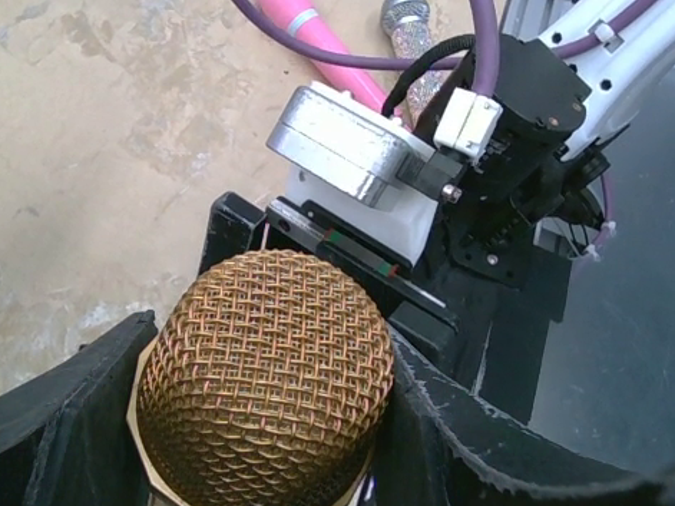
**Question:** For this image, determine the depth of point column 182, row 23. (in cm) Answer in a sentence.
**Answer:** Its depth is about 60.6 cm.

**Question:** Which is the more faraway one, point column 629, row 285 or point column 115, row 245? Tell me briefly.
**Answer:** Farther: point column 629, row 285

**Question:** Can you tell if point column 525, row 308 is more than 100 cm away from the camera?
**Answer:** No.

